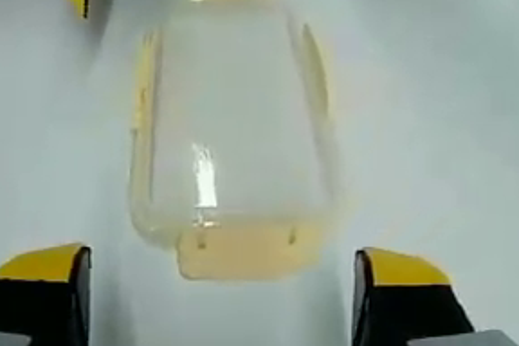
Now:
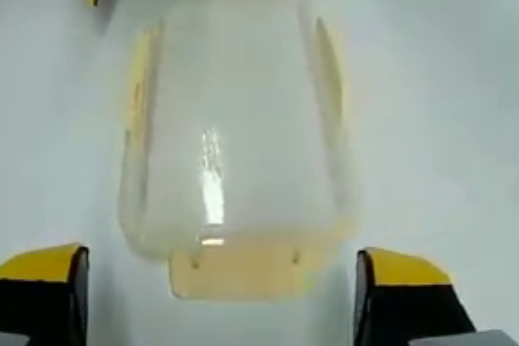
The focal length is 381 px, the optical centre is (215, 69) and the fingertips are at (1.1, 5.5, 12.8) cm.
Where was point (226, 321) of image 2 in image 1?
[230, 299]
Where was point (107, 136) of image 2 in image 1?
[108, 142]
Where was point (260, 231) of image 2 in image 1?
[259, 215]
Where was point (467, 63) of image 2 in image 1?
[450, 65]
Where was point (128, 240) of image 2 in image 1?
[137, 225]
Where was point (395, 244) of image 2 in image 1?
[392, 244]
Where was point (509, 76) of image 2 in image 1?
[491, 76]
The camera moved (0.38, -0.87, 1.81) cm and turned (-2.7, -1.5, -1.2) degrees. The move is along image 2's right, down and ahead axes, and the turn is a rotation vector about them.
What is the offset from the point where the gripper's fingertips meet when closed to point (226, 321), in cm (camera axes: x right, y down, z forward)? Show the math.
Match in image 1: (230, 299)
Lens distortion: too large to triangulate
Depth by eye ≈ 13.4 cm
Right of the camera ≈ 0.4 cm
Down from the camera ≈ 10.6 cm
Offset = (right, down, depth) − fingertips = (0.4, 10.6, 13.4) − (1.1, 5.5, 12.8) = (-0.7, 5.1, 0.6) cm
Between the fingers? no
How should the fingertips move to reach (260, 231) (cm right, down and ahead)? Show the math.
Match in image 1: (259, 215)
Lens distortion: noticeable, but triangulation still works here
Corrected for the turn = (259, 215) rotated by (2.7, 1.5, 1.2) degrees = (265, 196)
Parallax in y = 196 − 231 = -35 px
Pixels from centre = 196 − 69 = 127 px
Depth = (focal length × move down − pixels from centre × move ahead) / parallax = (381 × (-0.87) − 127 × 1.81) / (-35) = (-331.47 − 229.87) / (-35) = -561.34 / (-35) = 16.0 cm
Right of the camera ≈ 2.0 cm
Down from the camera ≈ 7.3 cm
Offset = (right, down, depth) − fingertips = (2.0, 7.3, 16.0) − (1.1, 5.5, 12.8) = (0.9, 1.8, 3.2) cm
Between the fingers? no
